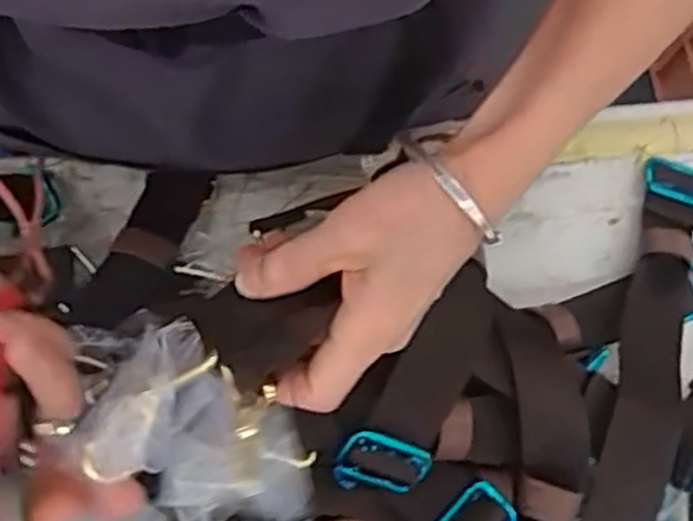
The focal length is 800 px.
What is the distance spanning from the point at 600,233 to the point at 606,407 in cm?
13.4

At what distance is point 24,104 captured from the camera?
0.43 metres

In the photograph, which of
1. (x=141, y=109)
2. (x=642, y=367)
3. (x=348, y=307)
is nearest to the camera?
(x=348, y=307)

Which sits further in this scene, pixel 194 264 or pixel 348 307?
pixel 194 264

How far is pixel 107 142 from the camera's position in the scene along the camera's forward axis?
1.450ft

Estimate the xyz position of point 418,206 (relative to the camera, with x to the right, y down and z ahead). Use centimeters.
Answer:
(2.7, -2.1, 30.2)

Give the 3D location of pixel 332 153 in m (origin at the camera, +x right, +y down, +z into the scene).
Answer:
(-0.007, -0.063, 0.469)

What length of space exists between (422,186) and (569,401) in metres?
0.17

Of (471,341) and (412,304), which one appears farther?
(471,341)

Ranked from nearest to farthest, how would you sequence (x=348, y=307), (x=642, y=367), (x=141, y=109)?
(x=348, y=307) → (x=141, y=109) → (x=642, y=367)

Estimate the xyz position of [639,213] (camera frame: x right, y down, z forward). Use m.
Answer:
(0.188, -0.030, 0.501)

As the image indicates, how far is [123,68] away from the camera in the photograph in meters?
0.37

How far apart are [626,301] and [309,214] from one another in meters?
0.20

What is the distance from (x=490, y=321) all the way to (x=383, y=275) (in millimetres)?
125

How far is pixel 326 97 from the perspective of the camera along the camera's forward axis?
0.41 m

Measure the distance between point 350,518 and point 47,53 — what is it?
10.27 inches

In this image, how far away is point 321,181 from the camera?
0.49m

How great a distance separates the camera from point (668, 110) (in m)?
0.51

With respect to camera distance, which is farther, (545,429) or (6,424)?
(545,429)

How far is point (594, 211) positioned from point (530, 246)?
0.05 metres

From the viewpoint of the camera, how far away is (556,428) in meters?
0.40

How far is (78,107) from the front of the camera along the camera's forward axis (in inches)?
16.22

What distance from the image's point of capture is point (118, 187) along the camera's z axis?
0.51 m
